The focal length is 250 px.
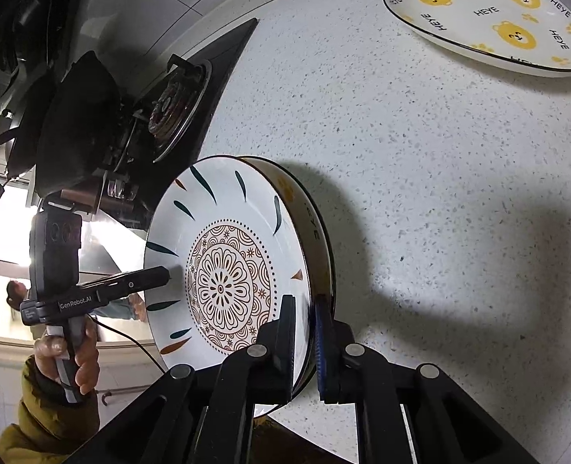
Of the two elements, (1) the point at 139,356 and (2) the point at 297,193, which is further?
(1) the point at 139,356

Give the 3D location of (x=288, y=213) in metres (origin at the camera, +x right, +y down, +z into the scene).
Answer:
(0.001, -0.009, 0.121)

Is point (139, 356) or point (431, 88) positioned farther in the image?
point (139, 356)

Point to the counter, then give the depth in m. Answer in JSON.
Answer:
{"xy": [457, 169], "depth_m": 0.108}

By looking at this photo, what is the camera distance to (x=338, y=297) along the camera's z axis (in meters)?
0.141

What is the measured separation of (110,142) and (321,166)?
0.686 m

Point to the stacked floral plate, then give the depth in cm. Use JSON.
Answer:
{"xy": [226, 274], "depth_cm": 17.3}

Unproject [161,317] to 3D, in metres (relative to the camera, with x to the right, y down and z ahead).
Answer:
(-0.114, 0.076, 0.194)

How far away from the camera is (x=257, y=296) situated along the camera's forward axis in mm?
157

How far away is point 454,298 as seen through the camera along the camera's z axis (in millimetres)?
101

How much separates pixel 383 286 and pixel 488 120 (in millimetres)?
120

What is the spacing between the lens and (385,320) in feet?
0.398

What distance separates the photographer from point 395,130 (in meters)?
0.134

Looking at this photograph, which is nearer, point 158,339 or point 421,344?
point 421,344

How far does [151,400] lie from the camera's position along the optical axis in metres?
0.048

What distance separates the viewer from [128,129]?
1.866 ft

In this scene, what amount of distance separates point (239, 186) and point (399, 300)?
11.8 centimetres

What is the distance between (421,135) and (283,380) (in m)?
0.144

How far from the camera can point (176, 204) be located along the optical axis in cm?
18.5
